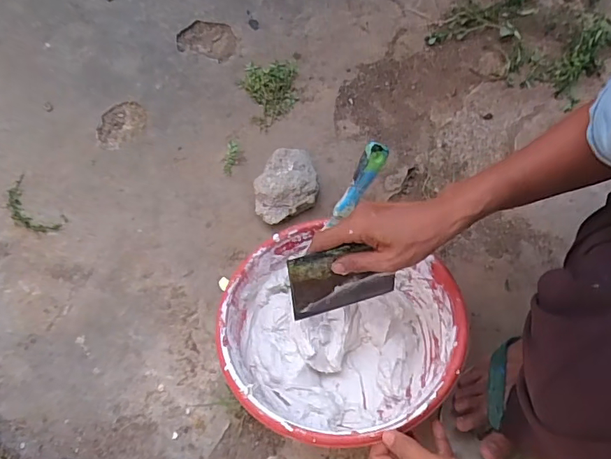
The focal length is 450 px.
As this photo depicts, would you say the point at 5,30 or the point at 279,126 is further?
the point at 5,30

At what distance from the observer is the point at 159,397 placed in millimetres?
547

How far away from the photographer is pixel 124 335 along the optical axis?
0.584 meters

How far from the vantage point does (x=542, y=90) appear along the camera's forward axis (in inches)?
29.08

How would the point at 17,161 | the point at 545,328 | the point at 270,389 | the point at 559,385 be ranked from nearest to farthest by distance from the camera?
the point at 559,385 → the point at 545,328 → the point at 270,389 → the point at 17,161

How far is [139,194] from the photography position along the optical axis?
67.9 centimetres

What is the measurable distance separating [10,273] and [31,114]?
0.961 feet

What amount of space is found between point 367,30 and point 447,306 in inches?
22.22

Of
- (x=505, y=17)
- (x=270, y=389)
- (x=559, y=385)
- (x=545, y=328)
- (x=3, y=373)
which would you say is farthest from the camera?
(x=505, y=17)

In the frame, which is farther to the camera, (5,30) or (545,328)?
(5,30)

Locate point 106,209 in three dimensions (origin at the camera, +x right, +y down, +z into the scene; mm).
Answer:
(-297, -30, 668)

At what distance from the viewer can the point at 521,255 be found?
61.2 cm

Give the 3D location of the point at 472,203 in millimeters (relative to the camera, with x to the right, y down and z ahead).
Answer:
(147, -23, 392)

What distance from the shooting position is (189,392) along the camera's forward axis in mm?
547

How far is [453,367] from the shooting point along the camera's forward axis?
0.424 metres

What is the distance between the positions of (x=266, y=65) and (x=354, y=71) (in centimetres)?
15.5

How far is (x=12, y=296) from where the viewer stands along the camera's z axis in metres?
0.617

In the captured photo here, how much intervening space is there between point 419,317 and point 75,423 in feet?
1.419

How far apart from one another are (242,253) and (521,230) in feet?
1.284

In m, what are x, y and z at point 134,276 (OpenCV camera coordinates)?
(-0.238, 0.065, 0.621)

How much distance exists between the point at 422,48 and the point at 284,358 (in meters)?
0.596

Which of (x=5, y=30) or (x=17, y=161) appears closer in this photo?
(x=17, y=161)

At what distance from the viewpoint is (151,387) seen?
0.552 meters
